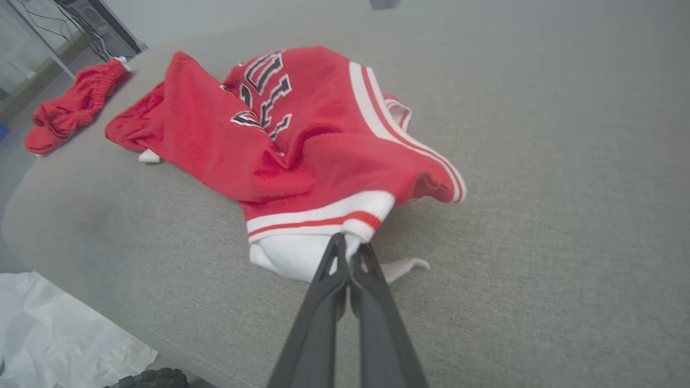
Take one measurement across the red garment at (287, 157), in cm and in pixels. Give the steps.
Physical size ≈ 13.0 cm
Endpoints: (245, 216), (356, 63)
Size in pixels = sqrt((356 - 245)^2 + (216 - 63)^2) = 189 px
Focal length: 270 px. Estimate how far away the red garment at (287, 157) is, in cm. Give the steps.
Distance from the camera = focal length * physical size / size in pixels = 270 * 13.0 / 189 = 18.6 cm
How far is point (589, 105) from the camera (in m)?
0.208
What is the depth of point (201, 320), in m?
0.202
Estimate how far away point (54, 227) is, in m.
0.310
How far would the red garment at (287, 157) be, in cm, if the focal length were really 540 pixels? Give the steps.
Distance from the camera = focal length * physical size / size in pixels = 540 * 13.0 / 189 = 37.1 cm
